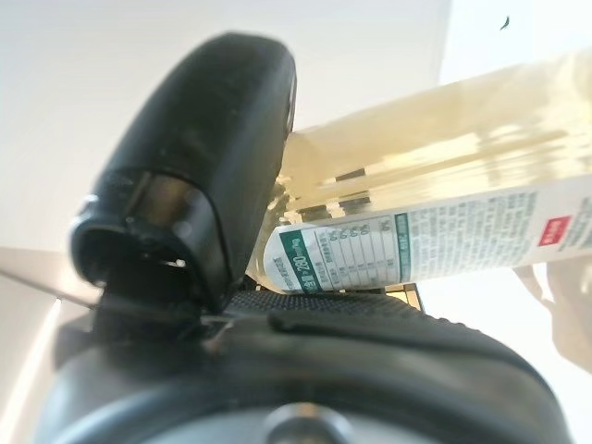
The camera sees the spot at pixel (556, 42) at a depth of 0.115 meters.
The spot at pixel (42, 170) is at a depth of 0.311 meters.
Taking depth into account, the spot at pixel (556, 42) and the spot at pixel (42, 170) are 0.426 meters apart.
